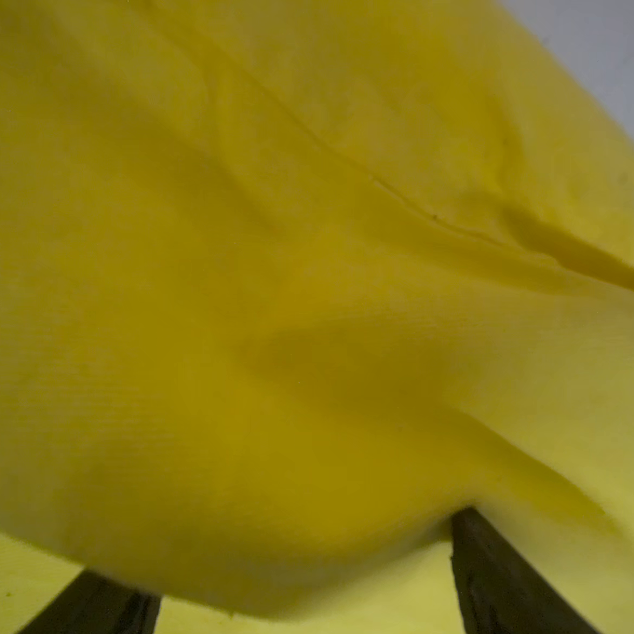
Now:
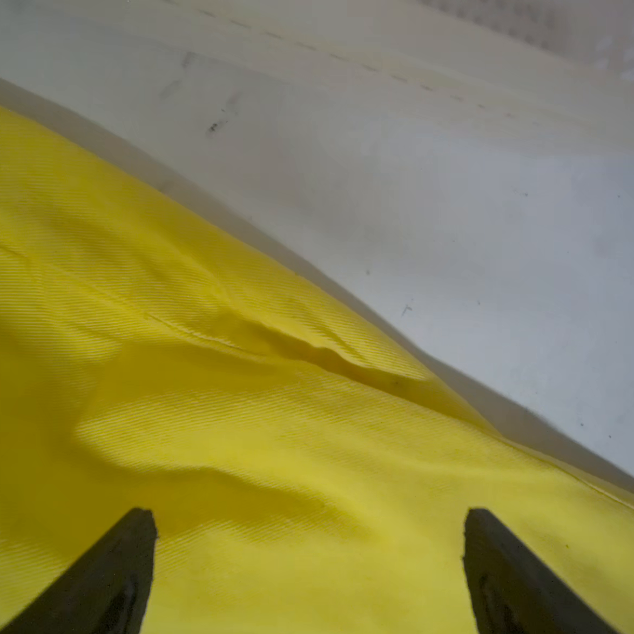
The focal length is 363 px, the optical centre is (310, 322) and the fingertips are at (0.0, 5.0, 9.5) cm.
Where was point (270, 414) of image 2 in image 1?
[599, 358]
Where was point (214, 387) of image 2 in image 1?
[494, 304]
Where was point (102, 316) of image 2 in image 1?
[302, 171]
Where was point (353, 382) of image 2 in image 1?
out of view
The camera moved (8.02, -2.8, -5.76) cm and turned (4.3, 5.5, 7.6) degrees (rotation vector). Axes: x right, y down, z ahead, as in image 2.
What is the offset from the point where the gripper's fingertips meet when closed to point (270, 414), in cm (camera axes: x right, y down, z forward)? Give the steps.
Same point in image 1: (599, 358)
Lens distortion: small
With the camera's turn undone = (599, 358) rotated by (-4.3, -5.5, -7.6) degrees = (551, 348)
Parallax in x = 551 - 270 = 281 px
Pixels from centre = 551 - 310 = 241 px
Depth = (focal length · move right - pixels from centre · move ahead) / parallax = (363 · 8.02 - 241 · (-5.76)) / 281 = (2911.26 - (-1388.16)) / 281 = 4299.42 / 281 = 15.3 cm
Right of the camera ≈ -1.7 cm
Down from the camera ≈ 3.6 cm
From the fingertips = (right, down, depth) - fingertips = (-1.7, 3.6, 15.3) - (0.0, 5.0, 9.5) = (-1.7, -1.4, 5.8) cm
Between the fingers? no
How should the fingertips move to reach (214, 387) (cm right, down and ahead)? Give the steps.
Same point in image 1: (494, 304)
Lens distortion: small
With the camera's turn undone = (494, 304) rotated by (-4.3, -5.5, -7.6) degrees = (450, 311)
Parallax in x = 450 - 214 = 236 px
Pixels from centre = 450 - 310 = 140 px
Depth = (focal length · move right - pixels from centre · move ahead) / parallax = (363 · 8.02 - 140 · (-5.76)) / 236 = (2911.26 - (-806.4)) / 236 = 3717.66 / 236 = 15.8 cm
Right of the camera ≈ -4.2 cm
Down from the camera ≈ 2.6 cm
From the fingertips = (right, down, depth) - fingertips = (-4.2, 2.6, 15.8) - (0.0, 5.0, 9.5) = (-4.2, -2.4, 6.3) cm
Between the fingers? no
